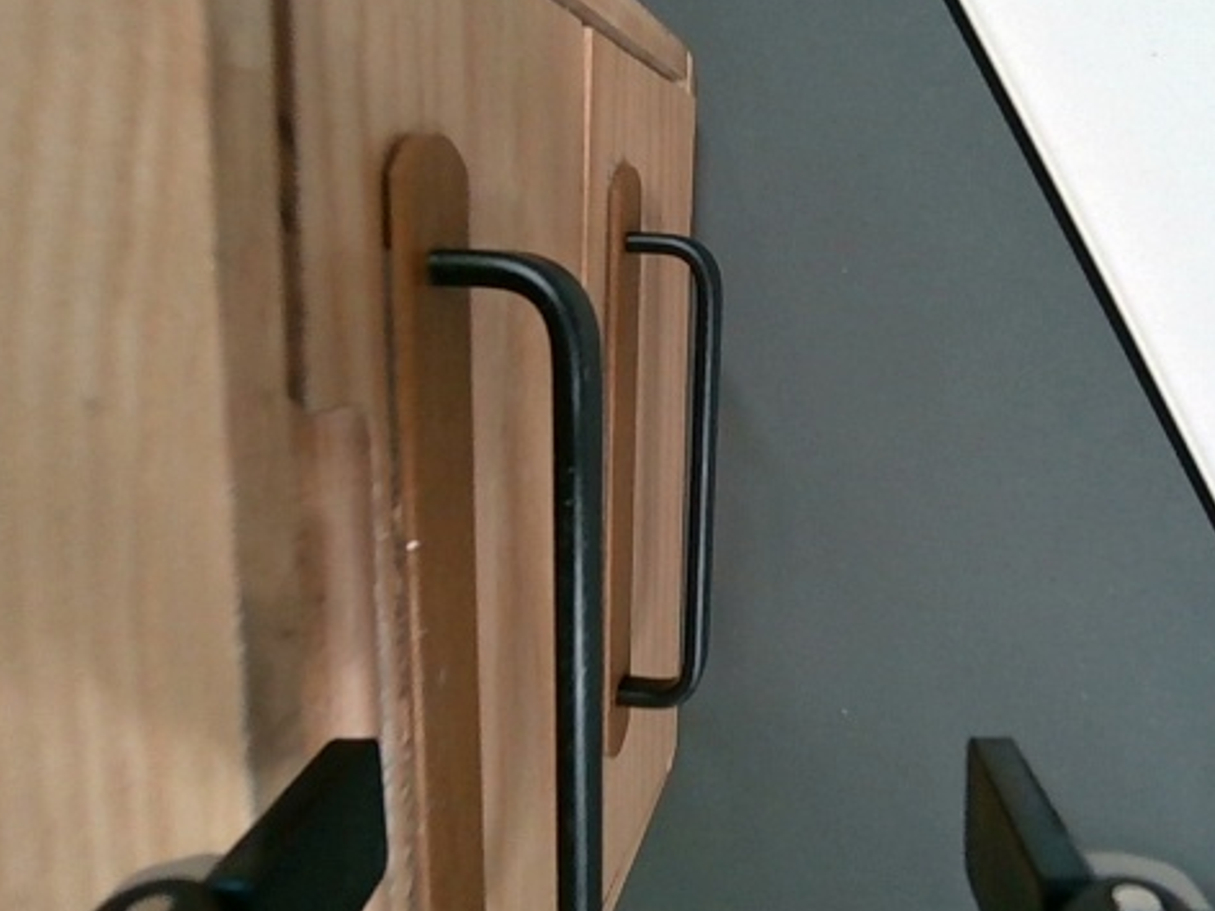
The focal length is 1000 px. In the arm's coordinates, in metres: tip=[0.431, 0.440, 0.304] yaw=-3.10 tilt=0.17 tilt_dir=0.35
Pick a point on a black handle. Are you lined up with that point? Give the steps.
Black handle: pixel (554, 299)
Spot straight below the gripper: (816, 409)
Gap right in the picture ≈ -0.027 m
Gap up in the picture ≈ 0.069 m
Picture right, in the arm's axes = (cos(yaw), sin(yaw)) = (cos(-3.10), sin(-3.10)) = (-0.999, -0.042)
Picture up, in the arm's axes = (-sin(yaw), cos(yaw)) = (0.042, -0.999)
Move = gap right × picture right + gap up × picture up = -0.027 × (-0.999, -0.042) + 0.069 × (0.042, -0.999) = (0.030, -0.068) m
New position = tip + move = (0.431, 0.440) + (0.030, -0.068) = (0.461, 0.372) m
Length of the move = √(0.030² + (-0.068)²) = 0.074 m
Lined up (within 0.02 m)? 0.074 ≥ 0.02, so no
